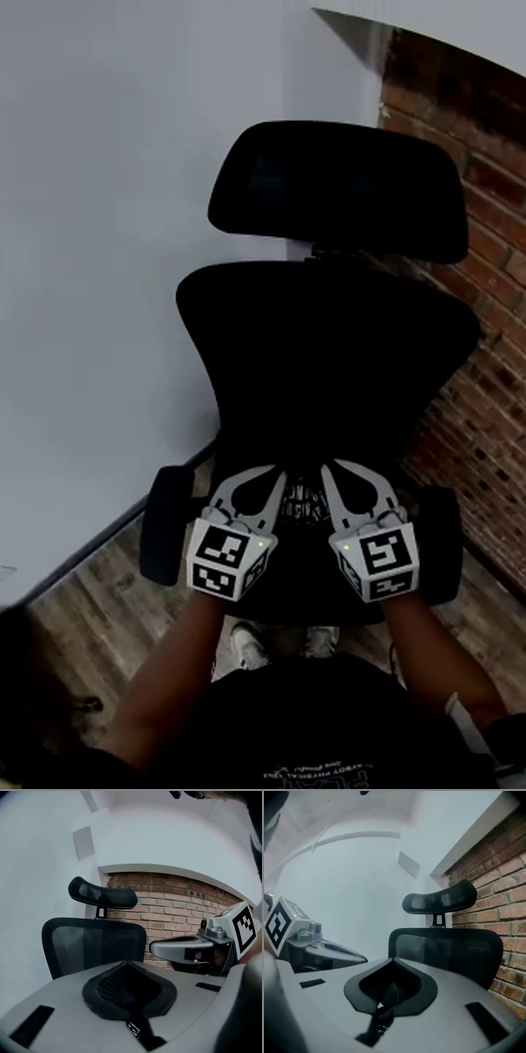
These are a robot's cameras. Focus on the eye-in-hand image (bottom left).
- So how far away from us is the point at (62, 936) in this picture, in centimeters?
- About 27.0 cm.
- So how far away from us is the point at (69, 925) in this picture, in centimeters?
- Somewhere near 28.7 cm.
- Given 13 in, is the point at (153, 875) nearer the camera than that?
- no
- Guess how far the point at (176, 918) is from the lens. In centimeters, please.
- Roughly 55.5 cm.
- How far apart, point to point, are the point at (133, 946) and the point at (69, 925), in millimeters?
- Around 368 mm, point to point.
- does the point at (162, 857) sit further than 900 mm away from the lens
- no
